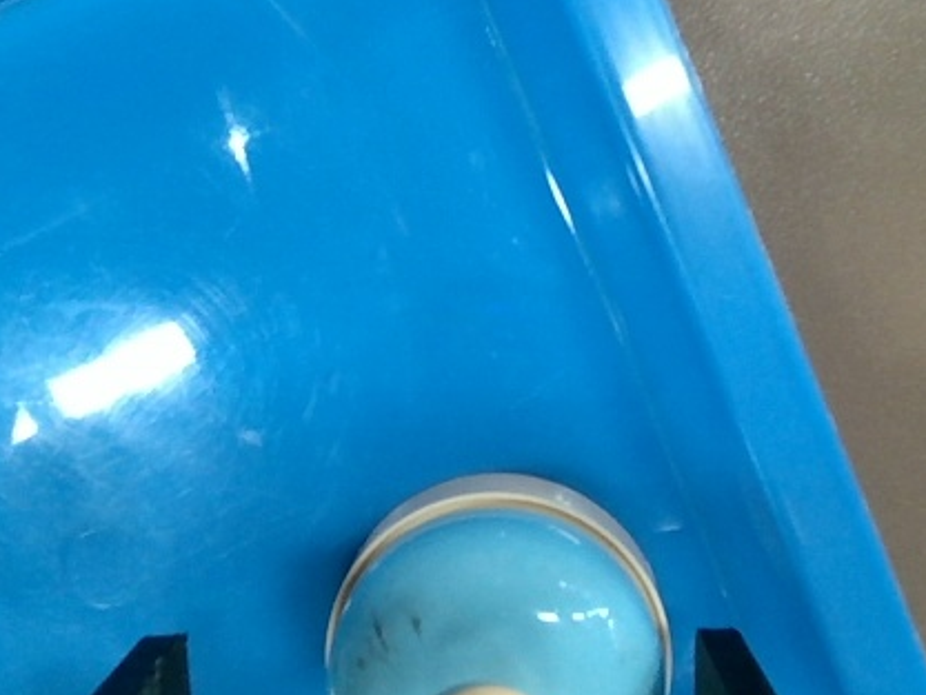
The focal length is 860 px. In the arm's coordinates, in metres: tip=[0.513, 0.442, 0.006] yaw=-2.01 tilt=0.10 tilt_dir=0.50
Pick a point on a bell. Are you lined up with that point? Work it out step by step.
Bell: at (498, 671)
Going straight down, the gripper lands at: (442, 647)
Error right in the picture ≈ 0.013 m
Error up in the picture ≈ 0.010 m, ignoring height (the point only appears below the landing spot because of the viewpoint)
Picture right, in the arm's axes = (cos(yaw), sin(yaw)) = (cos(-2.01), sin(-2.01)) = (-0.425, -0.905)
Picture up, in the arm's axes = (-sin(yaw), cos(yaw)) = (0.905, -0.425)
Move = error right × picture right + error up × picture up = 0.013 × (-0.425, -0.905) + 0.010 × (0.905, -0.425) = (0.004, -0.016) m
New position = tip + move = (0.513, 0.442) + (0.004, -0.016) = (0.517, 0.426) m
Length of the move = √(0.004² + (-0.016)²) = 0.016 m
Lined up (within 0.02 m)? 0.016 < 0.02, so yes
